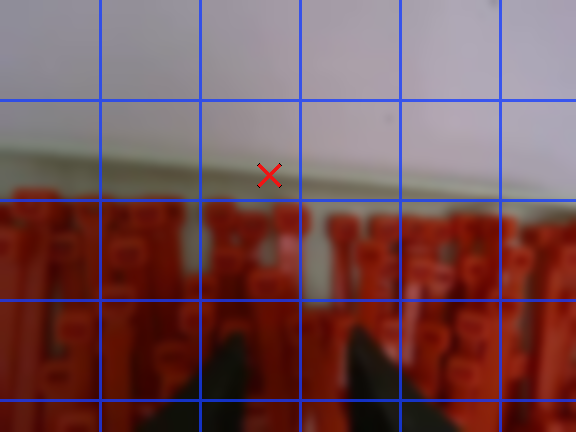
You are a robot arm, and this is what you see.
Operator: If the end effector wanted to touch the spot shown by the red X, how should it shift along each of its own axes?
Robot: 0.008 m to the left / 0.038 m up / 0.030 m forward
